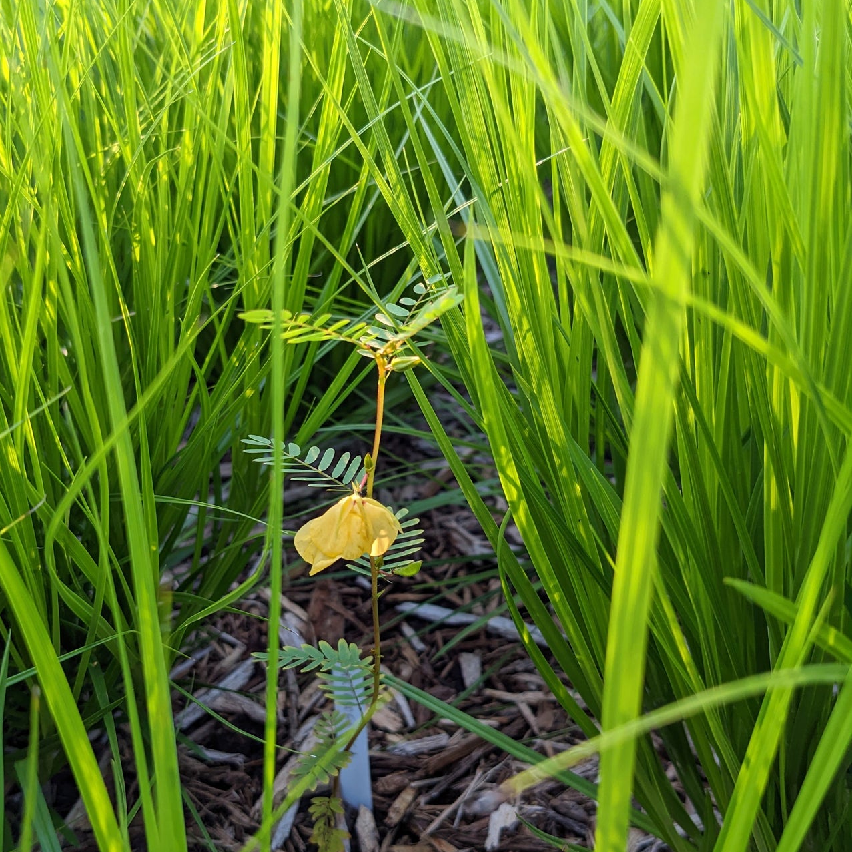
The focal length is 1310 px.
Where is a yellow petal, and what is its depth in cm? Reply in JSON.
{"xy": [346, 532], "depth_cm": 40.2}
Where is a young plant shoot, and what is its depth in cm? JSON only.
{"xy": [359, 547], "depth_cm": 40.3}
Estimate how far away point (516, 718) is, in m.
0.580
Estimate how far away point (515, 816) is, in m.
0.536
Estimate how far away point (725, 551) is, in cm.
39.4
